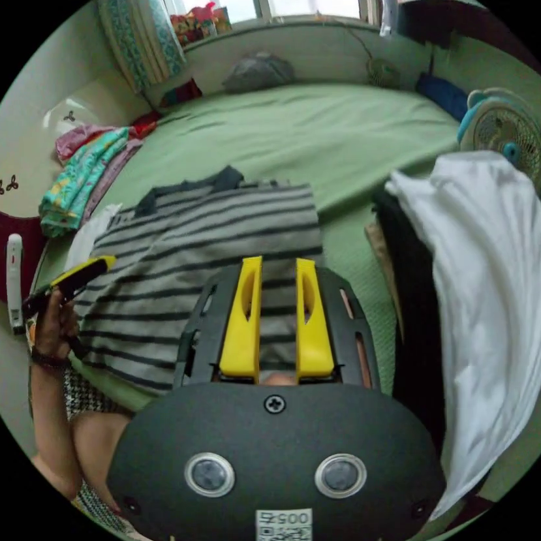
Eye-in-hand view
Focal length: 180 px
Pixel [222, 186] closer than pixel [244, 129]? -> Yes
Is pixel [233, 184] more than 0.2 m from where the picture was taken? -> Yes
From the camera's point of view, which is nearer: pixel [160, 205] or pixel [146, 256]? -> Pixel [146, 256]
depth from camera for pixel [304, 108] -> 0.520 m
